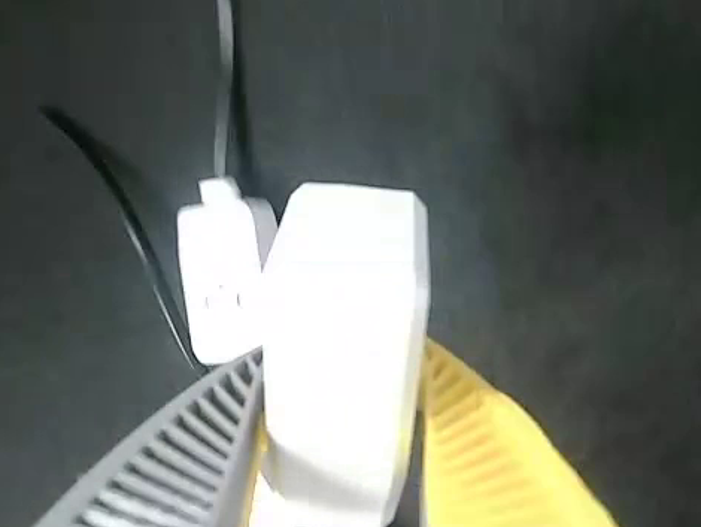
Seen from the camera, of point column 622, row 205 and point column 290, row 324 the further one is point column 622, row 205.
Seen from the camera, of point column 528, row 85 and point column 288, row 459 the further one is point column 528, row 85.
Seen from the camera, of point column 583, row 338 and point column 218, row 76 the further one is point column 218, row 76.
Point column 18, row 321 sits 29.4 cm from the camera.
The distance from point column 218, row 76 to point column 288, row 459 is 16.2 cm.
